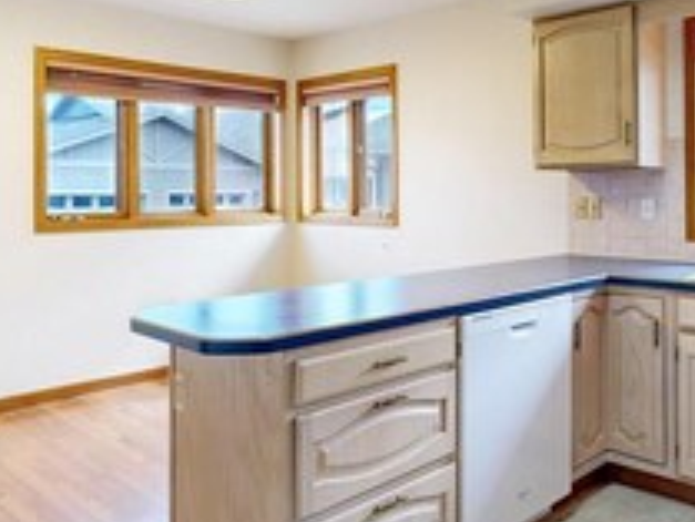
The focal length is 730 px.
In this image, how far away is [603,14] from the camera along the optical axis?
9.36ft

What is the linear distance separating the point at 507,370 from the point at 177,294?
2.96 m

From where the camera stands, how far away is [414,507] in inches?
83.1

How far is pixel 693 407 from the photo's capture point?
96.0 inches

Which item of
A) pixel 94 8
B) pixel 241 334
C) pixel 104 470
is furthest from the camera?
pixel 94 8

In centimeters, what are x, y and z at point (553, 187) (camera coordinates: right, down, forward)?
(107, -37, 348)

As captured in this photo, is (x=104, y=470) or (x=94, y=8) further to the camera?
(x=94, y=8)

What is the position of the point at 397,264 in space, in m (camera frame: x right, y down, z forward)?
(0.38, 0.00, 4.52)

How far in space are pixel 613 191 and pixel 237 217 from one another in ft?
8.94

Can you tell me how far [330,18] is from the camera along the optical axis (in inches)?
175

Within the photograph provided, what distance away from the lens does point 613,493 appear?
8.92 feet

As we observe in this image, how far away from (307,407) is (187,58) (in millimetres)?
3403

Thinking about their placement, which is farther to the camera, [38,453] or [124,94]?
[124,94]

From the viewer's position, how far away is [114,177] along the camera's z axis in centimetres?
467

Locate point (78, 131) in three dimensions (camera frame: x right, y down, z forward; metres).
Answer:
(-1.41, -0.77, 4.53)

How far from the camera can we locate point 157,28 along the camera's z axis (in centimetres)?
460

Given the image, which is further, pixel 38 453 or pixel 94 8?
pixel 94 8

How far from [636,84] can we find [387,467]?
1824mm

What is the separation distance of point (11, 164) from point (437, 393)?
299cm

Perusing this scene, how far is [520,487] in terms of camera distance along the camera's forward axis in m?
2.38

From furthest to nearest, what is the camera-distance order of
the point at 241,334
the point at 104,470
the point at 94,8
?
the point at 94,8 → the point at 104,470 → the point at 241,334

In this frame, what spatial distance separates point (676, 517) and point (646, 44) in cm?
185

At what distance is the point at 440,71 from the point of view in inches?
160
